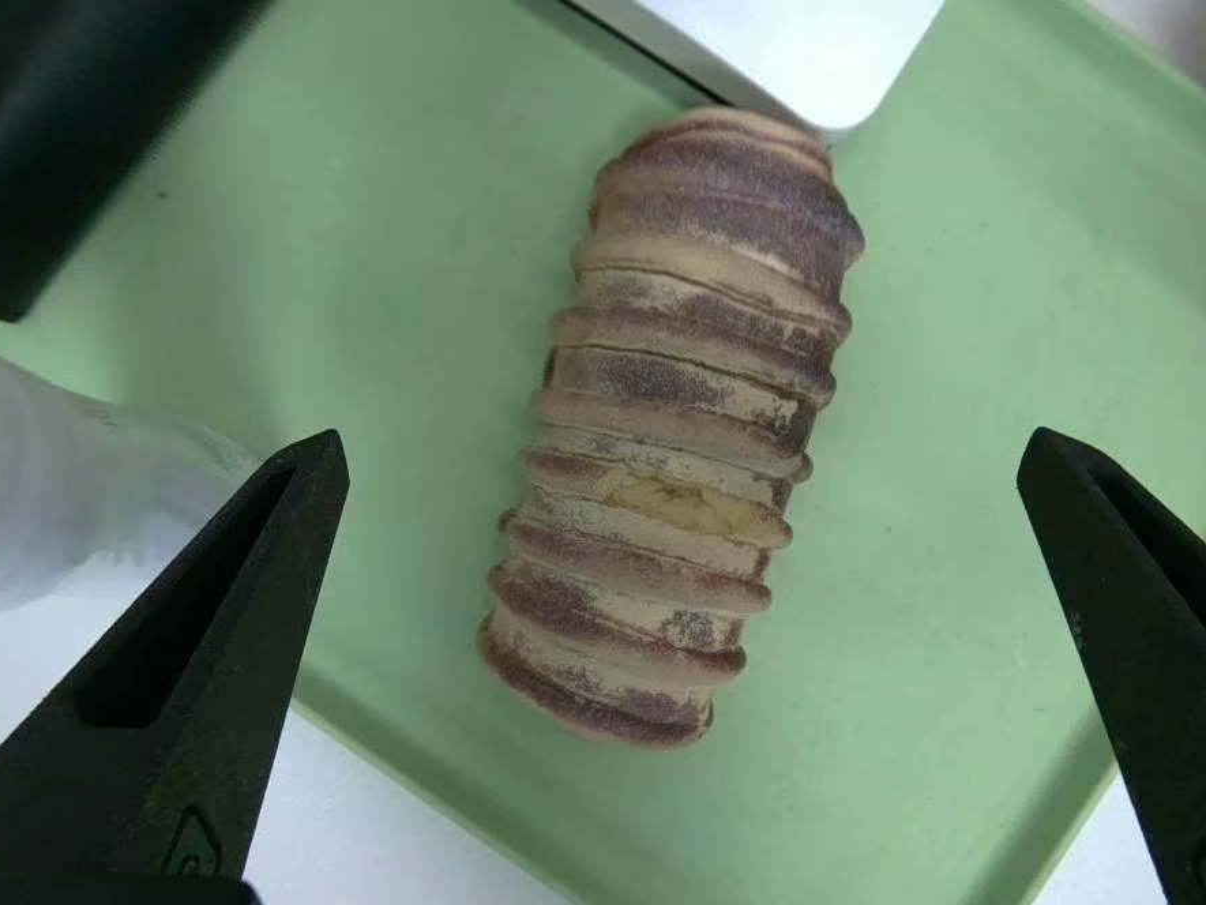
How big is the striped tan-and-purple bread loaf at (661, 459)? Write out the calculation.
Physical size ~ 14.7 cm
Edges: (580, 732), (764, 118)
Size in pixels = sqrt((764 - 580)**2 + (732 - 118)**2) = 641 px
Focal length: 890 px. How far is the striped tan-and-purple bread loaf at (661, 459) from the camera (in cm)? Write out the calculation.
Distance = focal length * physical size / size in pixels = 890 * 14.7 / 641 = 20.4 cm
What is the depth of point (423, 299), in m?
0.232
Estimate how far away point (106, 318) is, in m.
0.229
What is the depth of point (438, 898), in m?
0.229
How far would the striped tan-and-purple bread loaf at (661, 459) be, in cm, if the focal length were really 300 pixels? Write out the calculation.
Distance = focal length * physical size / size in pixels = 300 * 14.7 / 641 = 6.9 cm
